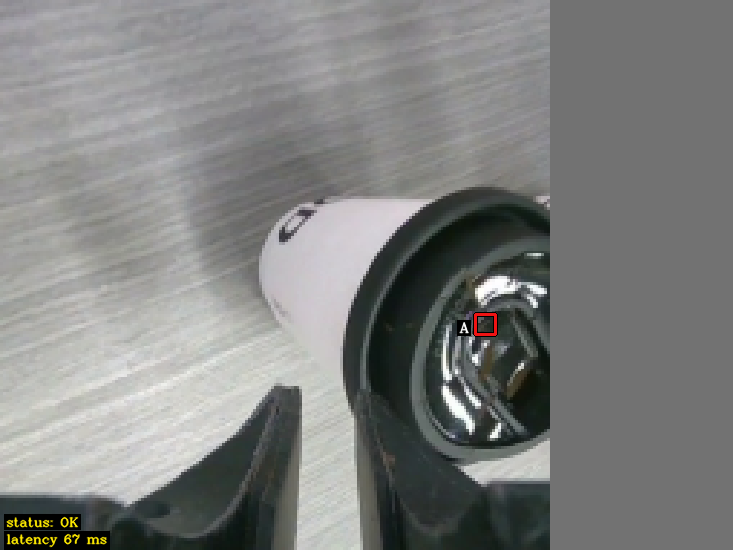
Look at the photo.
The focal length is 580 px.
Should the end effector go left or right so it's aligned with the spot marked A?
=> right
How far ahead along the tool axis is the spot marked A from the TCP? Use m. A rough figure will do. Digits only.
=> 0.02
